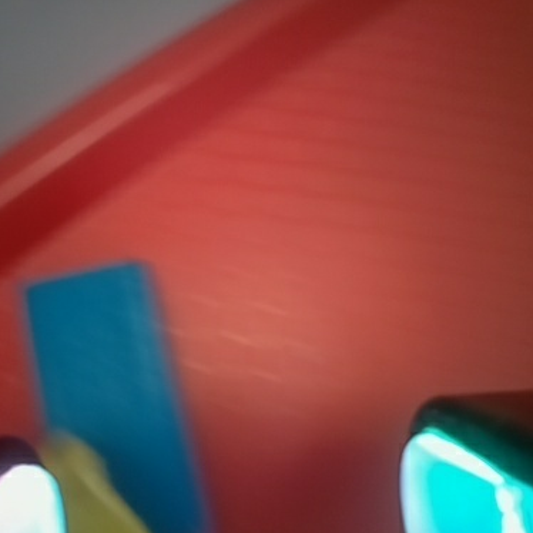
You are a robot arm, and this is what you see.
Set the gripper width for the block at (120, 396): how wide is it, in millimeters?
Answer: 28 millimeters
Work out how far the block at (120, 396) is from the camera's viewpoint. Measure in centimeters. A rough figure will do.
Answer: 11 centimeters
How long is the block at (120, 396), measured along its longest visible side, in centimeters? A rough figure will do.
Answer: 6 centimeters
